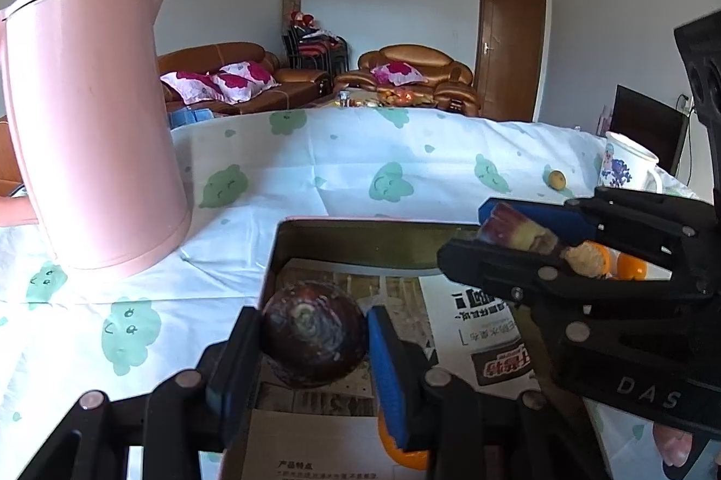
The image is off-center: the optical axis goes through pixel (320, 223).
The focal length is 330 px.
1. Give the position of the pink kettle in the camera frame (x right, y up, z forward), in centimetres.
(-14.9, 11.2, 14.4)
